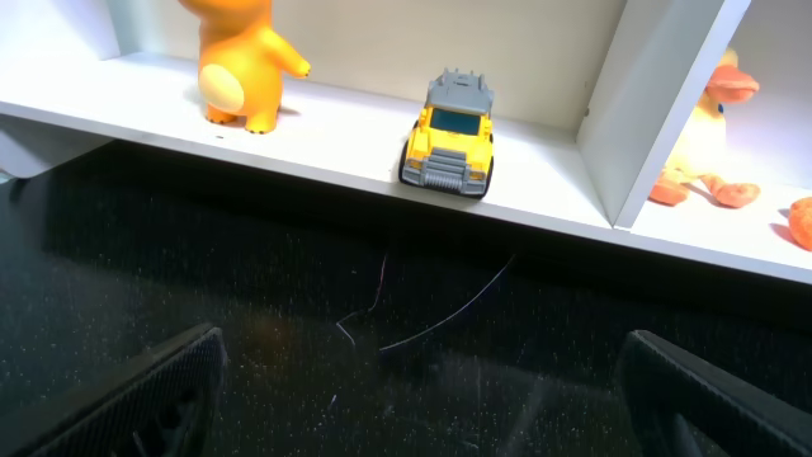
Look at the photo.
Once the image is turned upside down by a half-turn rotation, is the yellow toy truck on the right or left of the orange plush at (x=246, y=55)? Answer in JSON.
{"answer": "left"}
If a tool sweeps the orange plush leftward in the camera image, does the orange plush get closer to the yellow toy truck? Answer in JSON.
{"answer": "no"}
